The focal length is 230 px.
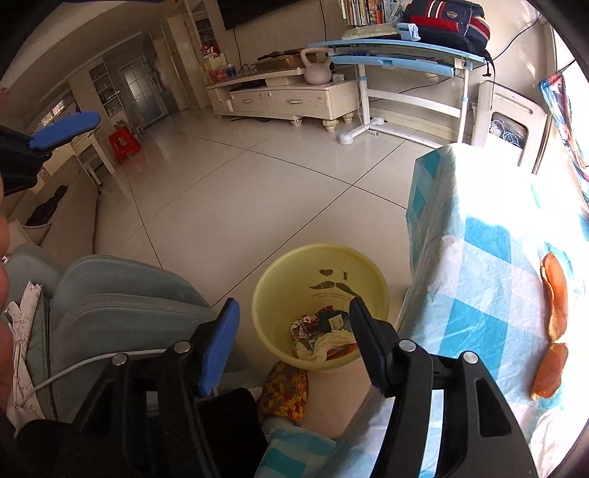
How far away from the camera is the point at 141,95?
131.73 inches

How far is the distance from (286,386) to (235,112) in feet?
6.996

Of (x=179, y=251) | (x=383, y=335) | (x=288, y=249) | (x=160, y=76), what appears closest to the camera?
(x=383, y=335)

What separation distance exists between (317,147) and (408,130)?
59.7 cm

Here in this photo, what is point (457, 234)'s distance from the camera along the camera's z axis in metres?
0.153

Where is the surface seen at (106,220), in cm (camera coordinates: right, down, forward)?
(-143.5, -20.0, 127.5)

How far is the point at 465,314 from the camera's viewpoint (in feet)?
0.376

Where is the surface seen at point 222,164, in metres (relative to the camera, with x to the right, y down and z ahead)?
(-0.437, -0.499, 1.265)

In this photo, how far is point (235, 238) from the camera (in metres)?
0.825

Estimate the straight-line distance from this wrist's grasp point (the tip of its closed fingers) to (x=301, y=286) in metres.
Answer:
0.345

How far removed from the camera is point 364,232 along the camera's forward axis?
71.2 centimetres

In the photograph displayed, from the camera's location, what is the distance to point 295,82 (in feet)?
4.009

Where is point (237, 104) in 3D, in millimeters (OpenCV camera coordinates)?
(-513, -1269, 1688)

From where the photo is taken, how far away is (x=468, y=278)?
12.9 cm

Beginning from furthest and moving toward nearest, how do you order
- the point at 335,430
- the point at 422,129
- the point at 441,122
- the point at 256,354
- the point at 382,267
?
the point at 422,129 → the point at 441,122 → the point at 382,267 → the point at 256,354 → the point at 335,430

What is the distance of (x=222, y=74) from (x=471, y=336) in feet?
8.191

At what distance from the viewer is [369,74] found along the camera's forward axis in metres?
1.053

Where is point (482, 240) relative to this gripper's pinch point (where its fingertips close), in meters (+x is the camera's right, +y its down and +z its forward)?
(0.159, -0.042, 0.015)

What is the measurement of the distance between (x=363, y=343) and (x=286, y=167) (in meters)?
1.083

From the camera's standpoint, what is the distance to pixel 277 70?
115.1 centimetres

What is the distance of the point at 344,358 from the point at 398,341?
23.0 centimetres

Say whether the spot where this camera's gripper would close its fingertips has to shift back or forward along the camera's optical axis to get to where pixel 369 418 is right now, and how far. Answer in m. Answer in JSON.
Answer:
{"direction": "back", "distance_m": 0.036}

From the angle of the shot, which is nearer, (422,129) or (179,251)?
(179,251)

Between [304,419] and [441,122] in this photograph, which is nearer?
[304,419]

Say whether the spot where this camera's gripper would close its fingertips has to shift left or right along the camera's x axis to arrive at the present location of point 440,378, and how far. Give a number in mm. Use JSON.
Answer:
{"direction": "right", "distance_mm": 52}

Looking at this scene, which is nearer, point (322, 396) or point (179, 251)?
point (322, 396)

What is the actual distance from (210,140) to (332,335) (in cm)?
179.1
